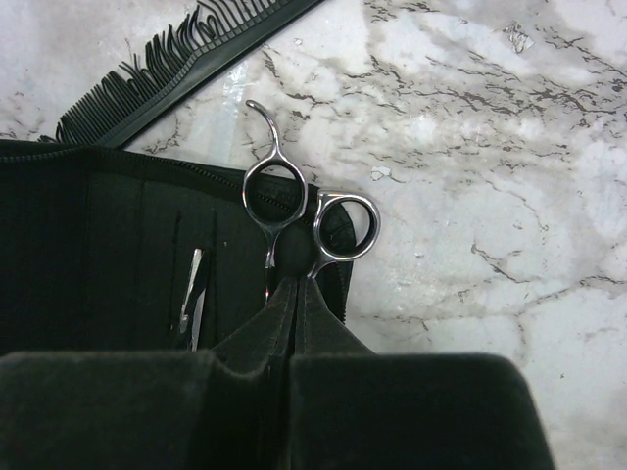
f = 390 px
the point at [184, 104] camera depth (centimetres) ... 14.5
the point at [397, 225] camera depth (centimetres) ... 15.6
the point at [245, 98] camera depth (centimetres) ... 14.4
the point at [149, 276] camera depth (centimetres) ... 15.6
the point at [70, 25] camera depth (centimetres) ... 13.8
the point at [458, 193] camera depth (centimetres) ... 15.2
